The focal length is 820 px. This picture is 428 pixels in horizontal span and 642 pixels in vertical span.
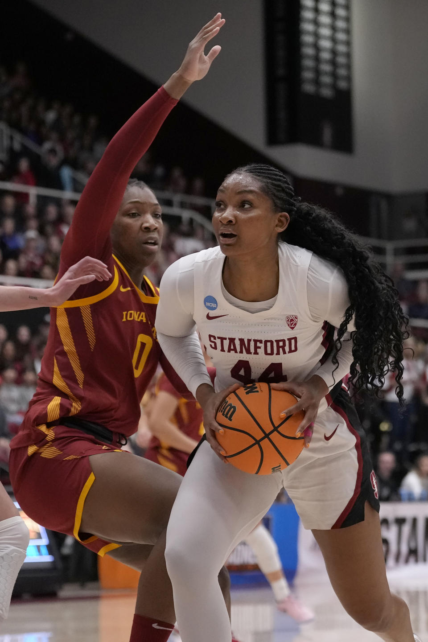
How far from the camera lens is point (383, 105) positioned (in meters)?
20.2

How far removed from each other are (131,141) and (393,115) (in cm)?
1845

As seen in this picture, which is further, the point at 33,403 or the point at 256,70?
the point at 256,70

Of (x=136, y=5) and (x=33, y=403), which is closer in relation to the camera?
(x=33, y=403)

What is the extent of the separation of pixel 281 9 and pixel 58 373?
53.8ft

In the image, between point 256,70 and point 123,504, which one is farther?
point 256,70

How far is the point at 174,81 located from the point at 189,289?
34.1 inches

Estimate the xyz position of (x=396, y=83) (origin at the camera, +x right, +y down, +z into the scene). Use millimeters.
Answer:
(4548, -5914, 20516)

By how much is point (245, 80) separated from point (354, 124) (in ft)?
9.50

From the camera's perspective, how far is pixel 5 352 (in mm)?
9875

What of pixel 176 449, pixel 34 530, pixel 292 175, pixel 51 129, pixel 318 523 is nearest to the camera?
pixel 318 523

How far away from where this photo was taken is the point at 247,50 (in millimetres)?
18469

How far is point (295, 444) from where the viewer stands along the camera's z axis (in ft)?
9.64

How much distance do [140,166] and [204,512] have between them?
566 inches

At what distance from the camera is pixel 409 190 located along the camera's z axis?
20.3 meters

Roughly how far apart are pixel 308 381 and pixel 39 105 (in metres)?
13.8

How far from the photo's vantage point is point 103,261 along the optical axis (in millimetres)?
3391

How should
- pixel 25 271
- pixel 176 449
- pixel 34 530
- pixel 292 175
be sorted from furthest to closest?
1. pixel 292 175
2. pixel 25 271
3. pixel 34 530
4. pixel 176 449

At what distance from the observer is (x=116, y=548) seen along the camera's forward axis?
3377 millimetres

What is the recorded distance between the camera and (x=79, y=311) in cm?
331

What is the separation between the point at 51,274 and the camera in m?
11.4

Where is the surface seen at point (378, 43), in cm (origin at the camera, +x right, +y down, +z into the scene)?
(404, -683, 2023)

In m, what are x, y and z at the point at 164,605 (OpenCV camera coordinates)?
(-0.18, 1.03, 2.99)
